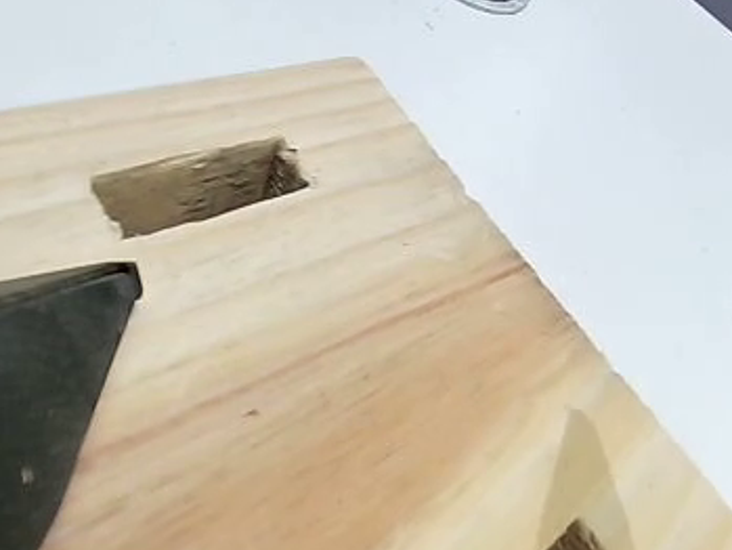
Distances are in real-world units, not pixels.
<question>Kindly provide the distance between the spot at (267, 349) and the spot at (26, 416).</question>
<answer>0.03 m</answer>
<question>What depth would a depth sensor at the camera report for the spot at (410, 135)?</question>
<answer>0.13 m</answer>
<question>How far does the camera sit from the spot at (267, 349)?</question>
<answer>0.10 m</answer>
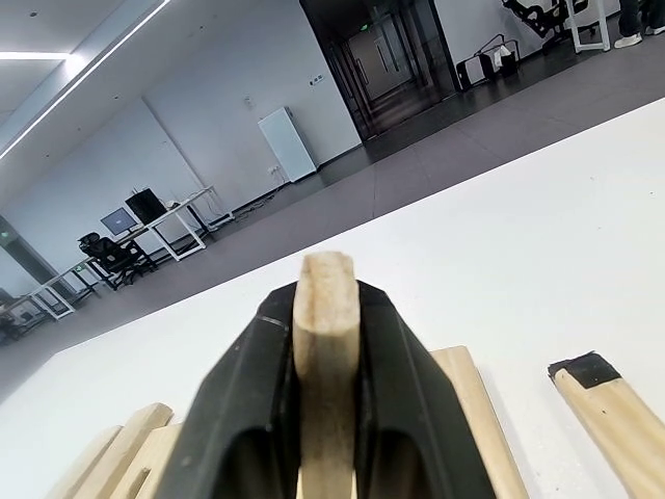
<question>Kindly provide the distance between the spot at (349, 283) and the crossbar at pixel (325, 343).</question>
<answer>0.02 m</answer>
<question>What depth would a depth sensor at the camera report for the spot at (360, 375)?</question>
<answer>0.06 m</answer>
<question>How far does the camera sit from the crossbar at pixel (325, 343)?</question>
<answer>0.06 m</answer>
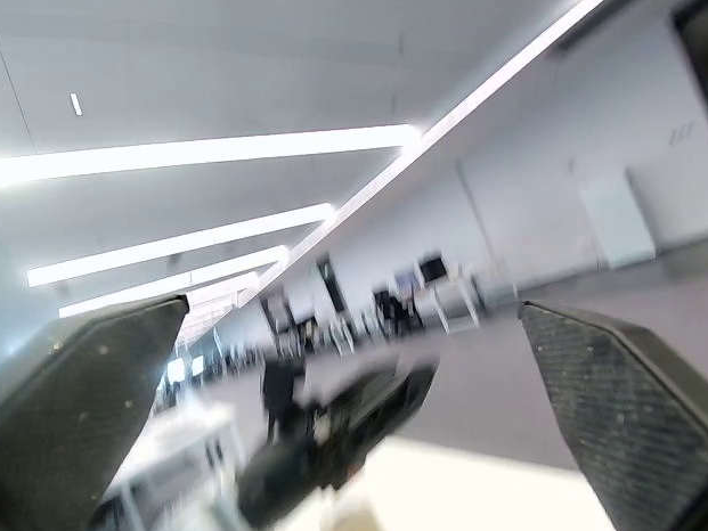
<question>Kindly provide the distance between the spot at (39, 410) and the spot at (642, 489).</question>
<answer>0.11 m</answer>
<question>What depth would a depth sensor at the camera report for the spot at (642, 489)?</question>
<answer>0.06 m</answer>
<question>How far does the camera sit from the spot at (289, 458)?</question>
<answer>0.22 m</answer>
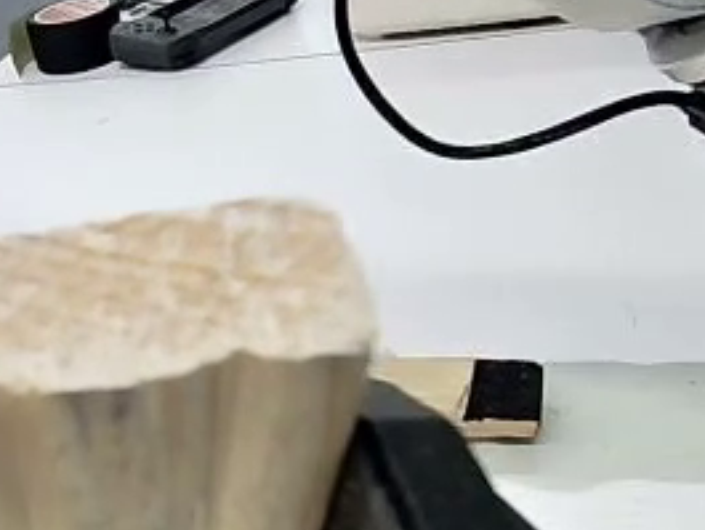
<question>Kindly provide the distance between the spot at (163, 326) and the spot at (602, 310).</question>
<answer>0.34 m</answer>
<question>What depth would a depth sensor at the camera report for the spot at (195, 99)?</question>
<answer>0.69 m</answer>
<question>How far does the camera sit from the spot at (642, 9)?</question>
<answer>0.24 m</answer>
